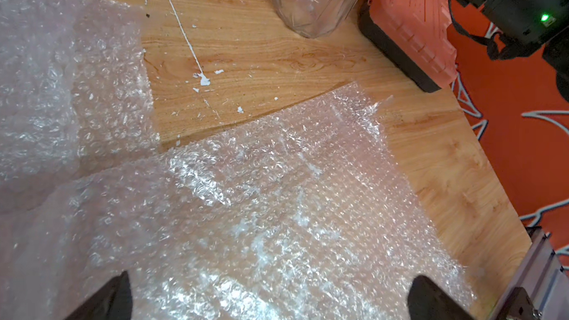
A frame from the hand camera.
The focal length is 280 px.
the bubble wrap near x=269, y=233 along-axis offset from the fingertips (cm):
11.7
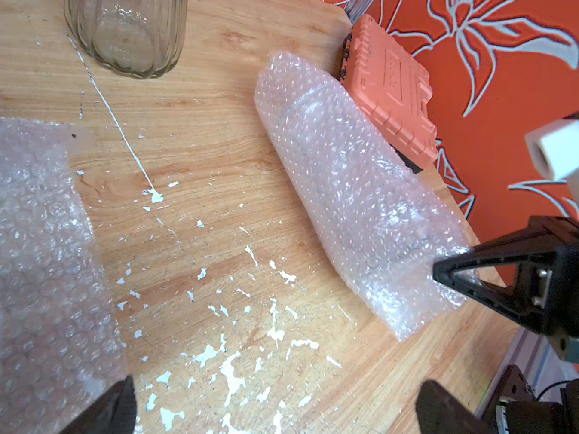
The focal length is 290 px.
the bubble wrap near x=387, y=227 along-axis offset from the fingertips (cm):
17.5
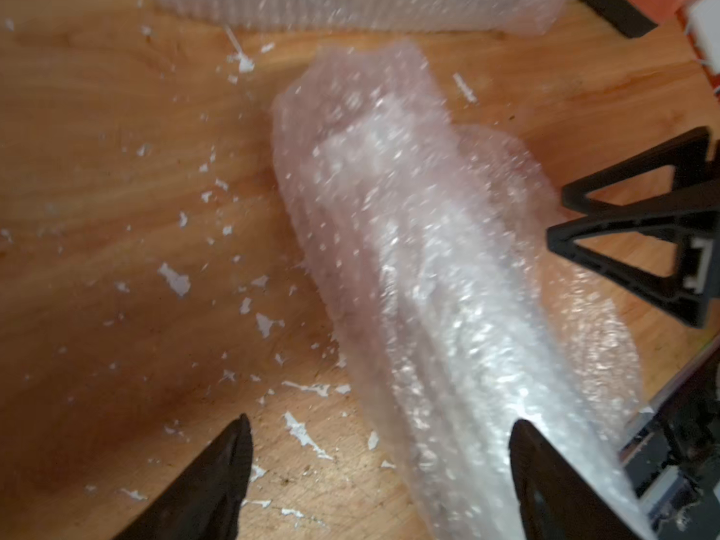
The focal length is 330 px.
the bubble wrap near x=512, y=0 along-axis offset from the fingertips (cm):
22.3
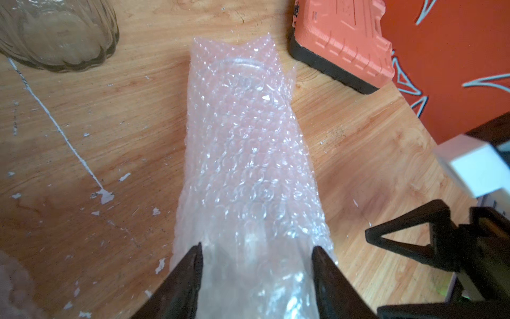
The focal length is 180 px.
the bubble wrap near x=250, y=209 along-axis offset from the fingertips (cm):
2.2
